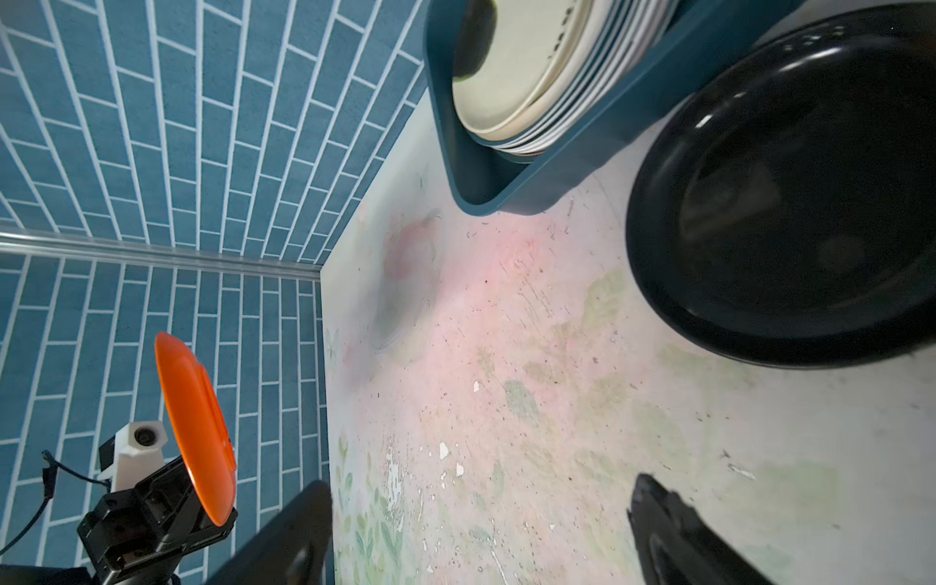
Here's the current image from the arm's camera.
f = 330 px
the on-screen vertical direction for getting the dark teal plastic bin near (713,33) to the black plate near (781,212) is down
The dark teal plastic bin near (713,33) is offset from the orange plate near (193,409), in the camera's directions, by 12 in right, 7 in up and 2 in back.
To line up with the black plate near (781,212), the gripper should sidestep right.
